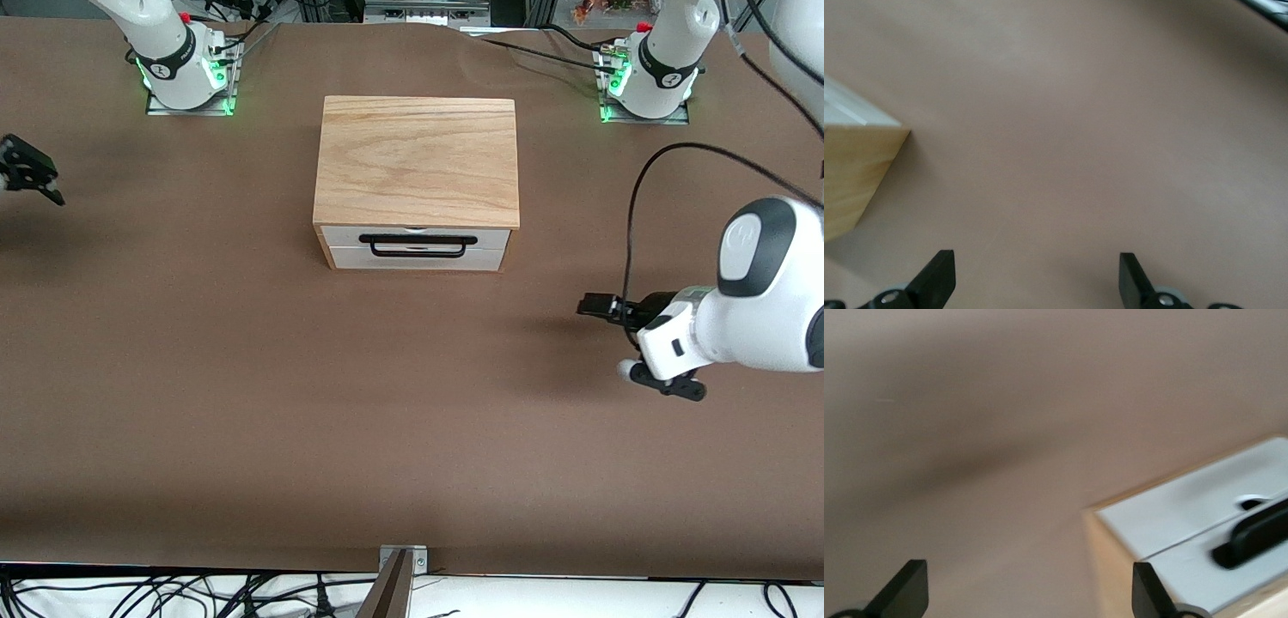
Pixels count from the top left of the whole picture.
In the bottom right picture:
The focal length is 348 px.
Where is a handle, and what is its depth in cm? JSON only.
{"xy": [1284, 522], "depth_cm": 35.3}
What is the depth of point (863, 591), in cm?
36.9
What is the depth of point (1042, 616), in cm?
48.2
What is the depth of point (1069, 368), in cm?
37.8
